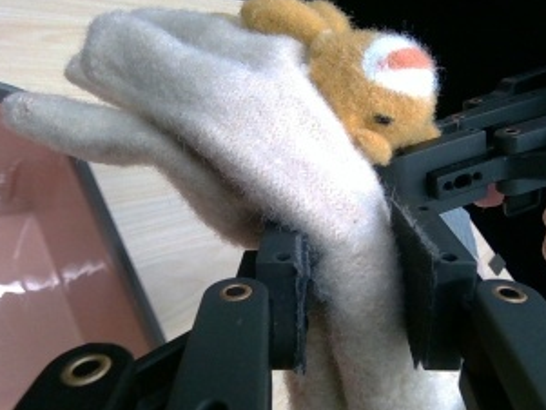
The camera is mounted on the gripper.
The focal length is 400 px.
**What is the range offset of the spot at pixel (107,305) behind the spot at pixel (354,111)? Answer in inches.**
4.2 in

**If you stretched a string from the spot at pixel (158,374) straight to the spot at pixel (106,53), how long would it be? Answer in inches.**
3.5 in

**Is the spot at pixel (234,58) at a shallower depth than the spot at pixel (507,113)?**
yes

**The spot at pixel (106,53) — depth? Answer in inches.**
4.5 in

